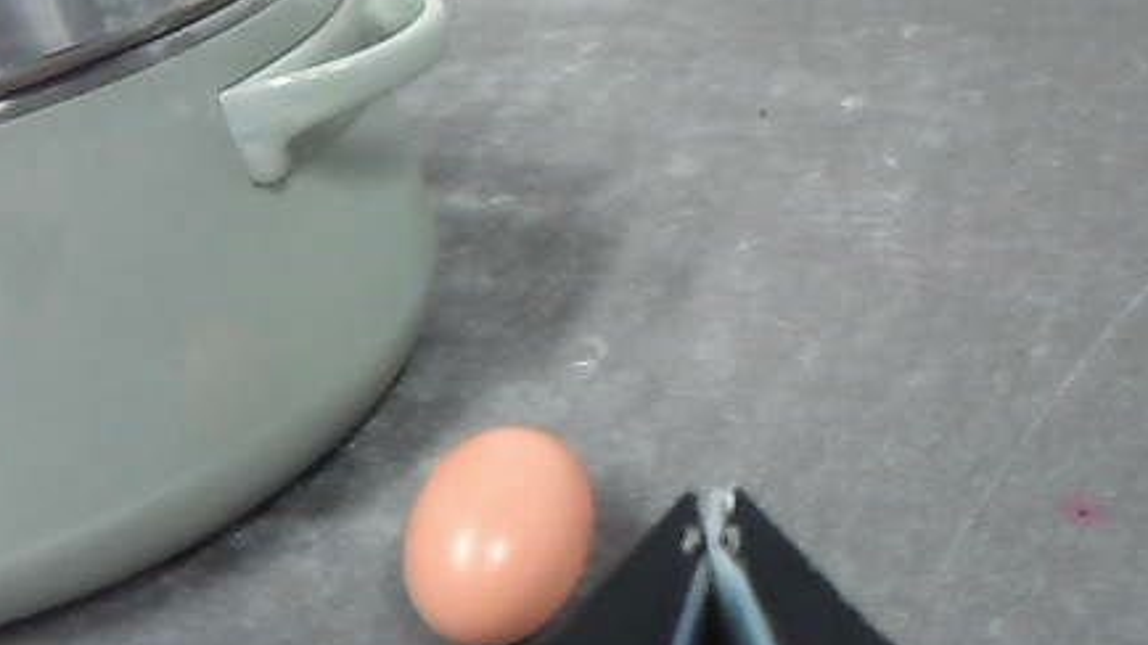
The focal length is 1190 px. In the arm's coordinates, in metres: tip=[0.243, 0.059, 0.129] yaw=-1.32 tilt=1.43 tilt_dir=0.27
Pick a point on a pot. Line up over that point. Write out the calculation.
Pot: at (99, 297)
Where the gripper would land: below the picture
Error right in the picture: about -0.139 m
Error up in the picture: about 0.126 m
Picture right, in the arm's axes = (cos(yaw), sin(yaw)) = (cos(-1.32), sin(-1.32)) = (0.248, -0.969)
Picture up, in the arm's axes = (-sin(yaw), cos(yaw)) = (0.969, 0.248)
Move = error right * picture right + error up * picture up = -0.139 * (0.248, -0.969) + 0.126 * (0.969, 0.248) = (0.088, 0.166) m
New position = tip + move = (0.243, 0.059) + (0.088, 0.166) = (0.331, 0.225) m
Length of the move = sqrt(0.088^2 + 0.166^2) = 0.188 m
Already lined up (within 0.02 m)? 0.188 >= 0.02, so no
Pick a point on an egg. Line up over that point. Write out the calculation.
Egg: at (498, 535)
Where the gripper would land: below the picture
Error right in the picture: about -0.055 m
Error up in the picture: about 0.103 m
Picture right, in the arm's axes = (cos(yaw), sin(yaw)) = (cos(-1.32), sin(-1.32)) = (0.248, -0.969)
Picture up, in the arm's axes = (-sin(yaw), cos(yaw)) = (0.969, 0.248)
Move = error right * picture right + error up * picture up = -0.055 * (0.248, -0.969) + 0.103 * (0.969, 0.248) = (0.086, 0.079) m
New position = tip + move = (0.243, 0.059) + (0.086, 0.079) = (0.329, 0.138) m
Length of the move = sqrt(0.086^2 + 0.079^2) = 0.117 m
Already lined up (within 0.02 m)? 0.117 >= 0.02, so no
